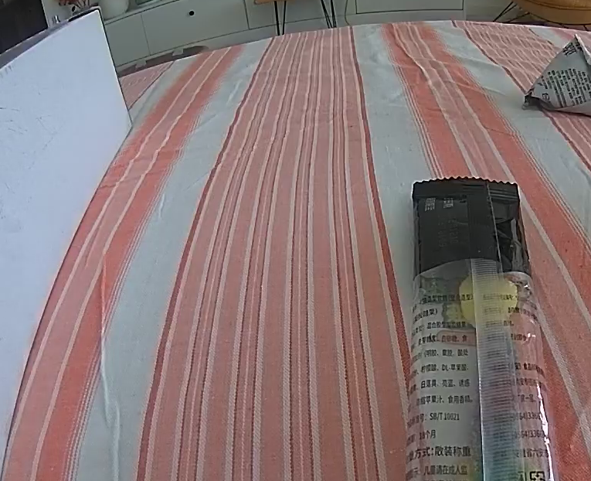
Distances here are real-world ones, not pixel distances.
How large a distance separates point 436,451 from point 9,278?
18.0 centimetres

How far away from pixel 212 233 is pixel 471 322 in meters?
0.122

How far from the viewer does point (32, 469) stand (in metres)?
0.134

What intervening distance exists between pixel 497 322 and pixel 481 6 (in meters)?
2.855

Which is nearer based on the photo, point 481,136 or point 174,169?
point 481,136

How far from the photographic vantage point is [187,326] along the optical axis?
0.553 feet

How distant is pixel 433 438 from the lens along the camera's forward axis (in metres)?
0.106

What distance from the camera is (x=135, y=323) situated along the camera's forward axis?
17.7 centimetres

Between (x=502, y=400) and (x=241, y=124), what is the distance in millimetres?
245

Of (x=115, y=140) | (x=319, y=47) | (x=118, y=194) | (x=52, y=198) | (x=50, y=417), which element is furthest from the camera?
(x=319, y=47)

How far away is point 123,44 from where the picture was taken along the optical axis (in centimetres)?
265.7

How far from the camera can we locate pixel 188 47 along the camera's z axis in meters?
2.666

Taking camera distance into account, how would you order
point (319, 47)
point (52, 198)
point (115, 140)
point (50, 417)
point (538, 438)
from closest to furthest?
1. point (538, 438)
2. point (50, 417)
3. point (52, 198)
4. point (115, 140)
5. point (319, 47)

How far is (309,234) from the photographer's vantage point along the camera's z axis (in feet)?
0.641

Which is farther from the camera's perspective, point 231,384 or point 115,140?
point 115,140

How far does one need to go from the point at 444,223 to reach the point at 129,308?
0.126 m

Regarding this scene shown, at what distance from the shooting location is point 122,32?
2.615 metres

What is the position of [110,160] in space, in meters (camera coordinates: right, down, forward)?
(-0.127, -0.060, 0.307)

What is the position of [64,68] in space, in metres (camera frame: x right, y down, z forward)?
(-0.141, -0.110, 0.250)

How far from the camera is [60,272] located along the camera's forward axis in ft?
0.721

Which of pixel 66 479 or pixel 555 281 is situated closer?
pixel 66 479

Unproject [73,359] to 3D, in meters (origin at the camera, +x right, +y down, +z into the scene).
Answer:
(-0.089, 0.040, 0.170)

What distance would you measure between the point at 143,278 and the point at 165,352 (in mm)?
47
